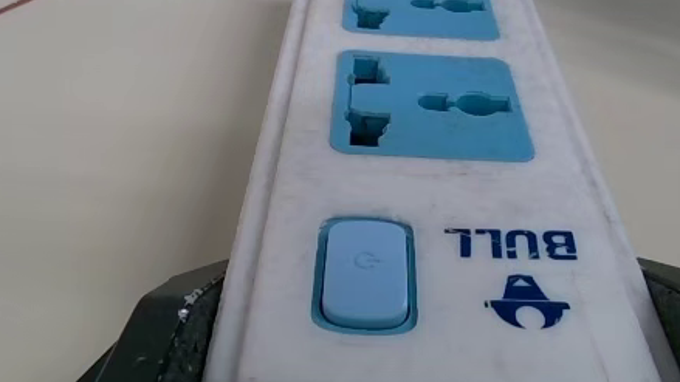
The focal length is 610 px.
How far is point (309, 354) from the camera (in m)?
0.071
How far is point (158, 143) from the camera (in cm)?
14.7
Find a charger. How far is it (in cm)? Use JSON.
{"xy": [440, 344], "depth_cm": 7.2}
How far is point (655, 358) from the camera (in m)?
0.072
